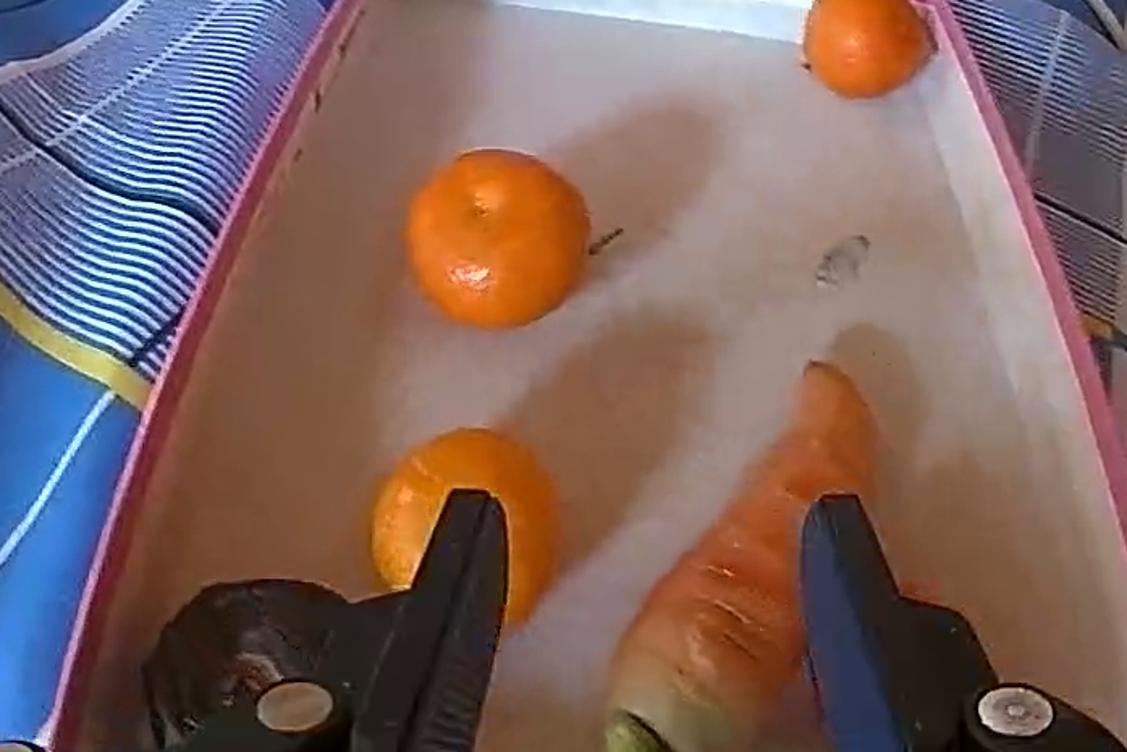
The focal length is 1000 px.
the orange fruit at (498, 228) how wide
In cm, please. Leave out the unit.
3.9
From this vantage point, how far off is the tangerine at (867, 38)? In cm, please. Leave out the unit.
29.1
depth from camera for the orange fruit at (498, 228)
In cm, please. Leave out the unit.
20.3
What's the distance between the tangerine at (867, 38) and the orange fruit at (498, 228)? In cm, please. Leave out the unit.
14.4
